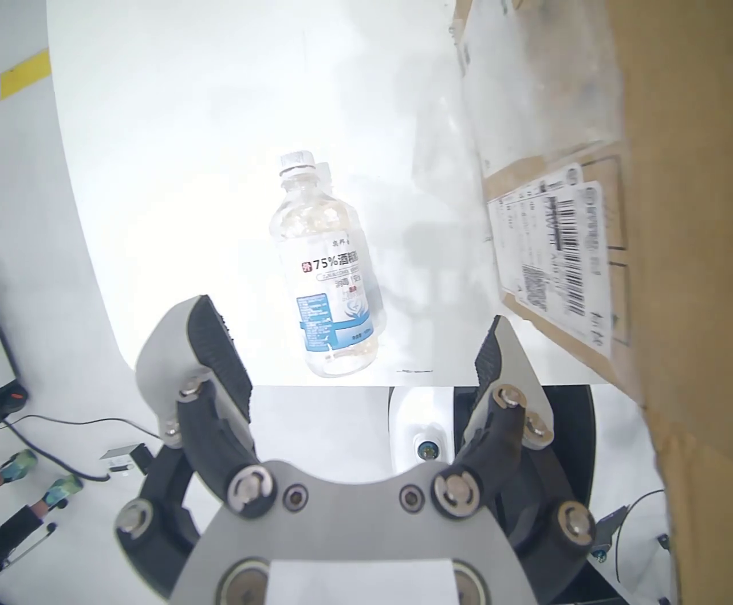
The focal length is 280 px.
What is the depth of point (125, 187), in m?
0.274
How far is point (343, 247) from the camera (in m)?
0.210
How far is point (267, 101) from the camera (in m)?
0.235
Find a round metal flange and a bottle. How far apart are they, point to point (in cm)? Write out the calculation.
Round metal flange: at (245, 582), depth ≈ 4.6 cm
Bottle: at (311, 226), depth ≈ 20.3 cm
Gap in the image plane ≈ 11.1 cm
Depth gap = 20.3 - 4.6 = 15.7 cm
Distance = √(gap in the image plane² + depth gap²) = √(11.1² + 15.7²) = 19.2 cm
